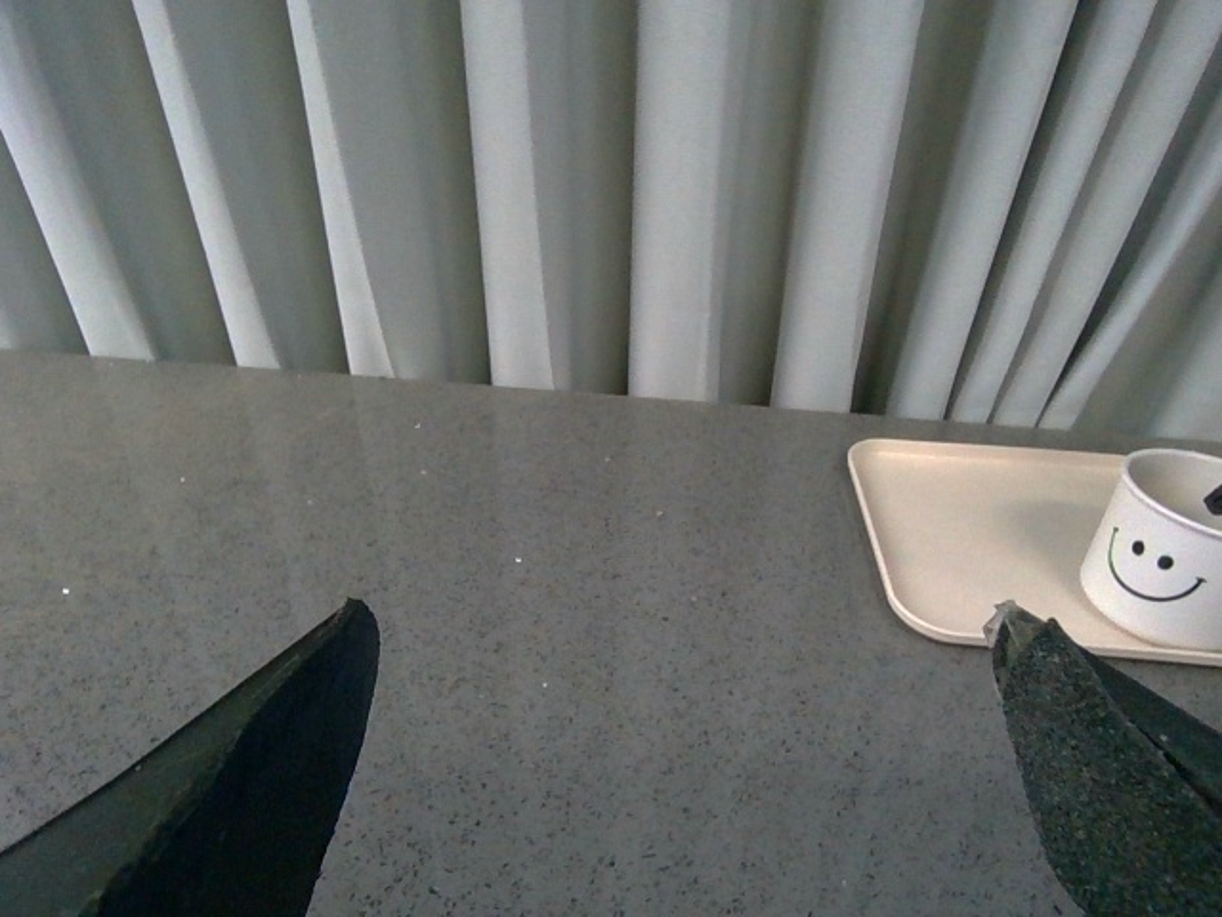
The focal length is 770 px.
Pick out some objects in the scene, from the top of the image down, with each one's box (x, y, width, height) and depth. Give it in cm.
1. beige tray: [848, 439, 374, 228], 52.1 cm
2. white smiley mug: [1081, 449, 141, 201], 41.3 cm

